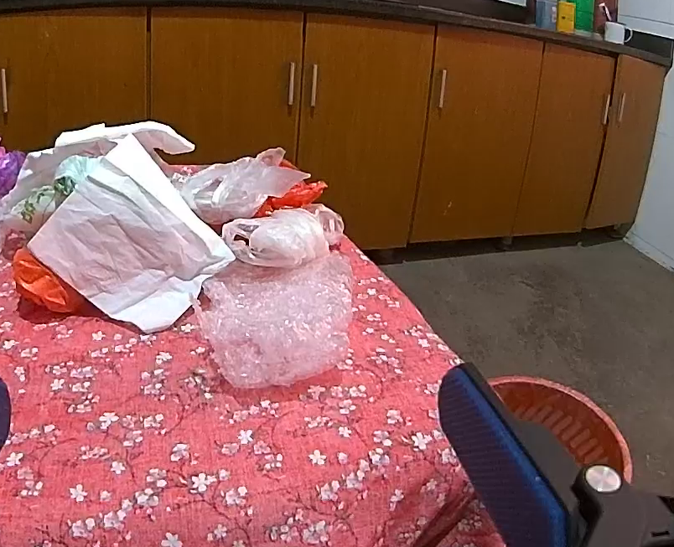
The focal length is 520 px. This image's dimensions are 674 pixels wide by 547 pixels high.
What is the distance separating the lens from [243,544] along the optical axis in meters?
0.241

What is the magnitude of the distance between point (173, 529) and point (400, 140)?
52.02 inches

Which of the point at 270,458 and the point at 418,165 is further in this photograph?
the point at 418,165

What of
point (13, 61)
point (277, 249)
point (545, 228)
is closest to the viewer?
point (277, 249)

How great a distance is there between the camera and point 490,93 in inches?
57.35

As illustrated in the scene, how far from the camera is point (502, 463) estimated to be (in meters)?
0.095

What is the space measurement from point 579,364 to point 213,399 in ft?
3.937

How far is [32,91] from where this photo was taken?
1006 mm

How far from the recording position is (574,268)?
1761mm

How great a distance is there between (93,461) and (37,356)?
109mm

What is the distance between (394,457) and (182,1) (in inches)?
44.11

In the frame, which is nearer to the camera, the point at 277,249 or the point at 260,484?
the point at 260,484

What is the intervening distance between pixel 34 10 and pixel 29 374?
103.2 centimetres

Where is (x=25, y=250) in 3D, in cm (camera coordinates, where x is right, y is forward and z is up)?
(-22.9, 33.3, 1.4)

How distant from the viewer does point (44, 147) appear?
108.1cm

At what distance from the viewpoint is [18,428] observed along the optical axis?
0.253 meters

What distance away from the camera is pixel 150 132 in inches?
16.40

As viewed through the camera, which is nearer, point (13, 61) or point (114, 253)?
point (114, 253)

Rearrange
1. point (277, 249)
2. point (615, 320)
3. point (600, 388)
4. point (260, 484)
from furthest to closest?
point (615, 320), point (600, 388), point (277, 249), point (260, 484)

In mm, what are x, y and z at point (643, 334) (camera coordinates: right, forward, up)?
(967, 1402, -207)

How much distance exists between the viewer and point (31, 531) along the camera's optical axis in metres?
0.201

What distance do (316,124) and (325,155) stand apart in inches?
3.59

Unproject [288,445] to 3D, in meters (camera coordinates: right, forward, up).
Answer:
(-0.025, 0.291, -0.101)
